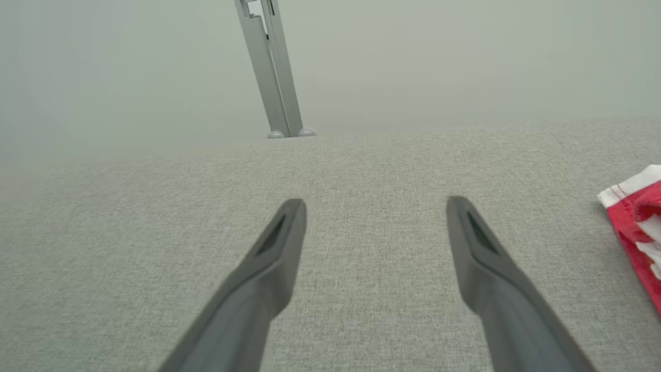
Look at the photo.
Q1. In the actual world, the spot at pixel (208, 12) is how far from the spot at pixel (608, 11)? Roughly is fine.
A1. Roughly 0.69 m.

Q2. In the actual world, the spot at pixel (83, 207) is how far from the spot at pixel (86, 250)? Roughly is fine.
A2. Roughly 0.08 m.

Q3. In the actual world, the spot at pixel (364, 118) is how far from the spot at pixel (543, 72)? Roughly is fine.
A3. Roughly 0.34 m.

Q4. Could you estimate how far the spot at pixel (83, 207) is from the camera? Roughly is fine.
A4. Roughly 0.36 m.

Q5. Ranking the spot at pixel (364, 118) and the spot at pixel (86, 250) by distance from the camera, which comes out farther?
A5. The spot at pixel (364, 118).

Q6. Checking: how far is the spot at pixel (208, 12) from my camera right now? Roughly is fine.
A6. Roughly 0.66 m.

